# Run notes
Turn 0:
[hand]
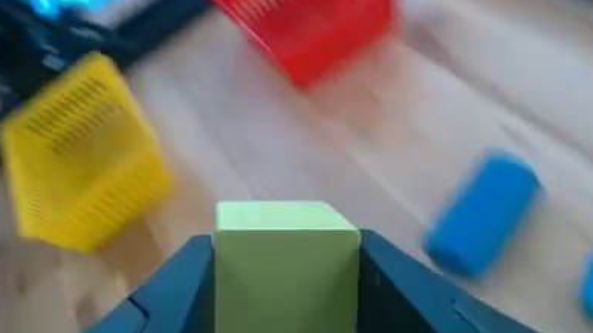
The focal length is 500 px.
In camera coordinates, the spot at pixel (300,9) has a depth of 0.455m.
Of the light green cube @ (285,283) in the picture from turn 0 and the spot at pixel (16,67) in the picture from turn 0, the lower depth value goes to the light green cube @ (285,283) in the picture from turn 0.
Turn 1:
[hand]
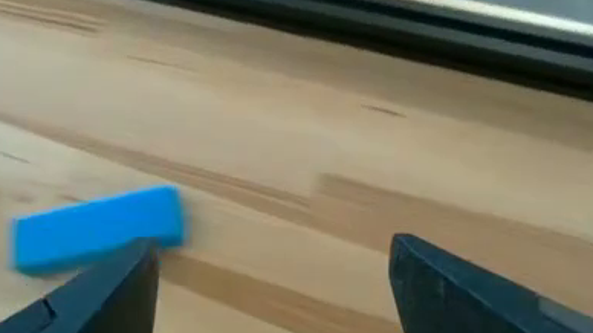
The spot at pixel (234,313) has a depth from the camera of 0.208m.
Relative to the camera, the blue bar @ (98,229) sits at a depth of 0.209m.
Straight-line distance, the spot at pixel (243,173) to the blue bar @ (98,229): 0.071m.
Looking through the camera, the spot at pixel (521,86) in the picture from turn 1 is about 0.247m away.
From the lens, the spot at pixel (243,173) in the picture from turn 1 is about 0.234m away.
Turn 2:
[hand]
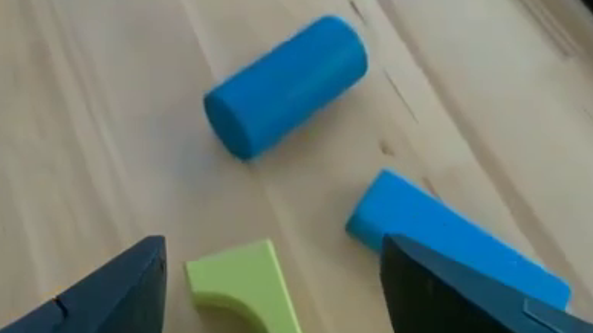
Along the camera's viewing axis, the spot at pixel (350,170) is 0.207m out.
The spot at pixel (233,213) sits 0.191m from the camera.
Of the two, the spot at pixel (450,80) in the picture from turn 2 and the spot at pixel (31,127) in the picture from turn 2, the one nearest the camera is the spot at pixel (31,127) in the picture from turn 2.
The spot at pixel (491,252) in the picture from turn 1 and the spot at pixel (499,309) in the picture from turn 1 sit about 0.152m from each other.
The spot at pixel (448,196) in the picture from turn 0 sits 0.301m from the camera.
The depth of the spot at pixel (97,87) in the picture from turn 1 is 0.257m.
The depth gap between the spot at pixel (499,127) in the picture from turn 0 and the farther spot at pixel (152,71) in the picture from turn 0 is 0.168m.
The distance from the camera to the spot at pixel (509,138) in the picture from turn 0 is 0.311m.
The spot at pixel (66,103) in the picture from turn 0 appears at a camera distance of 0.427m.
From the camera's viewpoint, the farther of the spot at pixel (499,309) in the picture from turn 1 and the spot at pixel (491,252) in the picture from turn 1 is the spot at pixel (491,252) in the picture from turn 1.
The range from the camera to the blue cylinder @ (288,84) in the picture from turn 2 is 0.186m.
